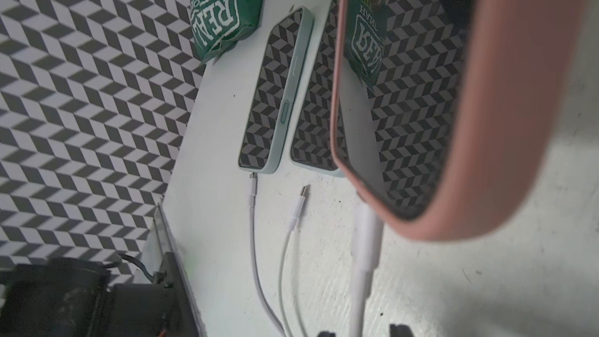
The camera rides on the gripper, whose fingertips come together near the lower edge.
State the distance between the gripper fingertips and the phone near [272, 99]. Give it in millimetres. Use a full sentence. The distance from the fingertips to the phone near [272, 99] is 206 millimetres.
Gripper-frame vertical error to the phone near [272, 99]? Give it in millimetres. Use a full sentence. The up/down move of the end effector in its own frame that lines it up with the phone near [272, 99] is 38 millimetres up.
